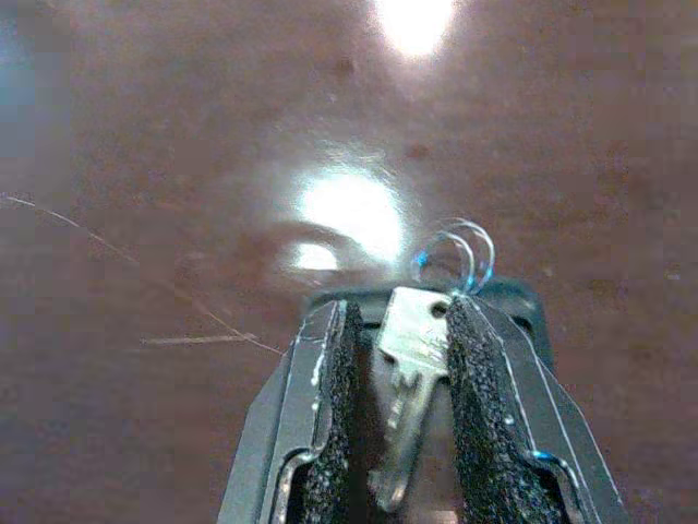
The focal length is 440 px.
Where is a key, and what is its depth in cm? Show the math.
Location: (412, 332)
Edges: (405, 492), (415, 289)
Size in pixels = sqrt((415 - 405)^2 + (492 - 289)^2) = 203 px
Actual size: about 4.8 cm
Depth = focal length * actual size / size in pixels = 440 * 4.8 / 203 = 10.4 cm
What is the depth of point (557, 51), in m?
0.148
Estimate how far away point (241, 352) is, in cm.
12.1
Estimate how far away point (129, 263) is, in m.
0.139
